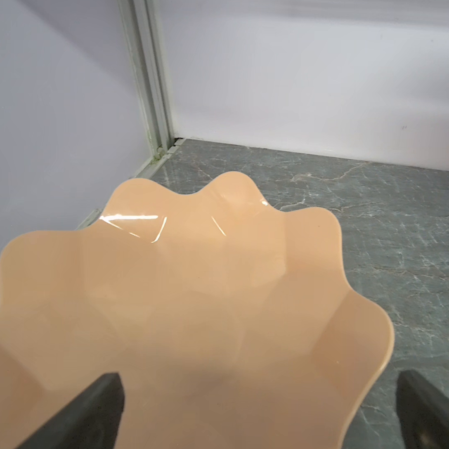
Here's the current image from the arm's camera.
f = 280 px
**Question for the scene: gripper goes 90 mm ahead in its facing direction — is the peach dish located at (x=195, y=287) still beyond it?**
yes

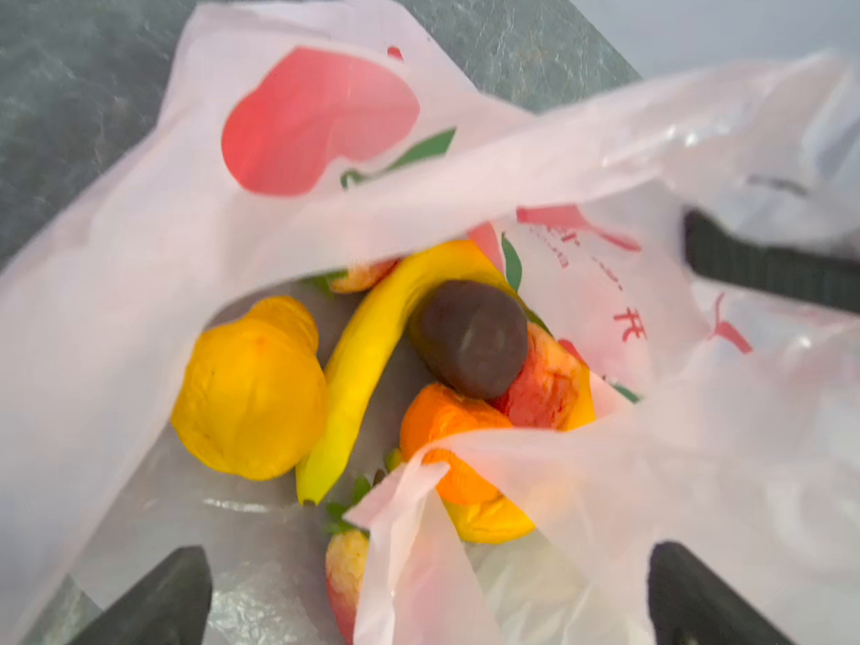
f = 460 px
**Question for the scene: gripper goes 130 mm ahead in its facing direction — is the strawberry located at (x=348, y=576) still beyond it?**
no

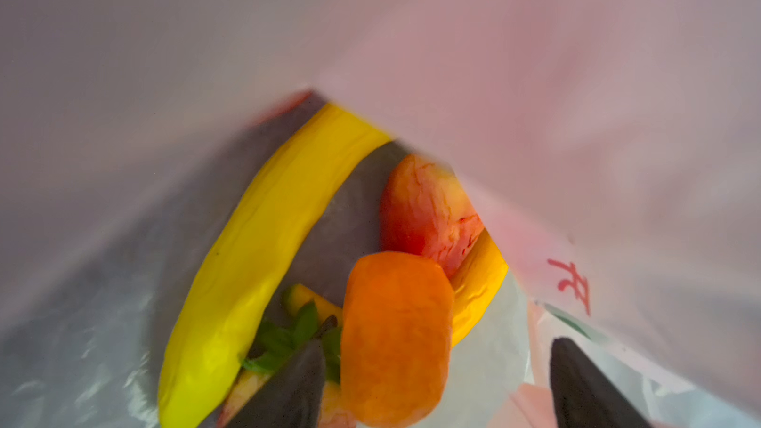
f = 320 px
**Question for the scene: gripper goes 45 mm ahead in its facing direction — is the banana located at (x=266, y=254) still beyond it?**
no

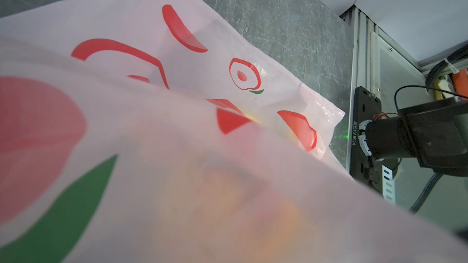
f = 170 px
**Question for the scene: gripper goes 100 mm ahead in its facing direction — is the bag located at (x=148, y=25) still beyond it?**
yes

